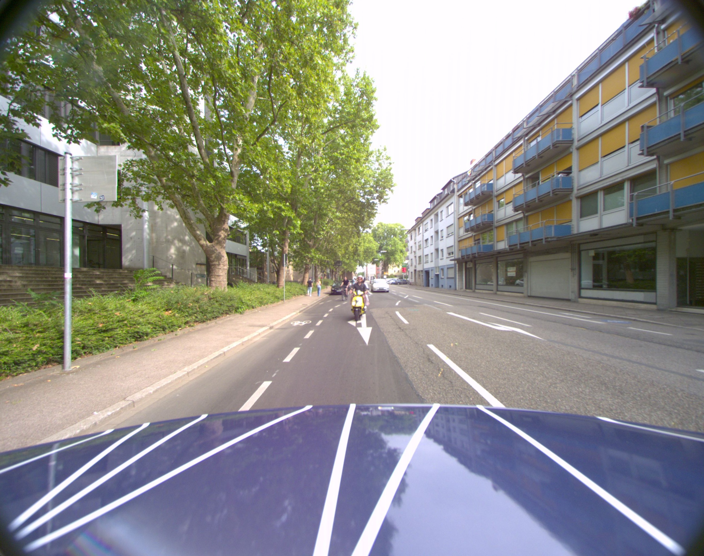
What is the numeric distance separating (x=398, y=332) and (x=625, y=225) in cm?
1274

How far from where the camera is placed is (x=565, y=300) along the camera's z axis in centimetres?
1494

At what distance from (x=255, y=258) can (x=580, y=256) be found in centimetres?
4483

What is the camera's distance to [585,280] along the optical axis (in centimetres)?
1393

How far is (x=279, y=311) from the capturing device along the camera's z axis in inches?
505

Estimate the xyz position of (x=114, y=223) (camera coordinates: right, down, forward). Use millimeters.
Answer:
(-16422, -3921, 17016)

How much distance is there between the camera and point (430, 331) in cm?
772

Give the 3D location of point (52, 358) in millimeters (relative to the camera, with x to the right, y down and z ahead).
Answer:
(-4914, 1270, 4033)

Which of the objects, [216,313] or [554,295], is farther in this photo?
[554,295]

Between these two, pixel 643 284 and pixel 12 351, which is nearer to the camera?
pixel 12 351

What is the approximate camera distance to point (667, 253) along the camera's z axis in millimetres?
9977

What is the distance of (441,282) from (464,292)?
10.4 meters

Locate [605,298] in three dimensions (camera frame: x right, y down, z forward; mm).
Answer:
(12796, 888, 12575)

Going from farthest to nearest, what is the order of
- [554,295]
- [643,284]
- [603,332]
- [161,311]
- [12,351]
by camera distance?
[643,284] → [554,295] → [603,332] → [161,311] → [12,351]

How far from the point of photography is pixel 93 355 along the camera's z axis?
466cm

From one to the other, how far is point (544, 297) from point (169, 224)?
2647 centimetres

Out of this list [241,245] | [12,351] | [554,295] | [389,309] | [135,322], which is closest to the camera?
[12,351]

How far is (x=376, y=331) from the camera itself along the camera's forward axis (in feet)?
26.4

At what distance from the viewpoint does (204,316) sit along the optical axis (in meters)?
8.01

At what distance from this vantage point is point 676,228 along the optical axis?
9667 mm

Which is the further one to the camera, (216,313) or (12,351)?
(216,313)

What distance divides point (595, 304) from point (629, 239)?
3.56 m

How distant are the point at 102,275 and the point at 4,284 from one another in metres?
4.34
